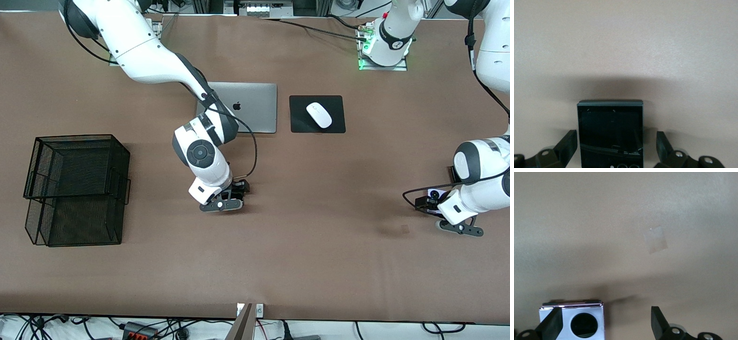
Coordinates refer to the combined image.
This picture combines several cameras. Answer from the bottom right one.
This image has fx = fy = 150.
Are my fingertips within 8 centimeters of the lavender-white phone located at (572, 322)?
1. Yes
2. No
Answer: 1
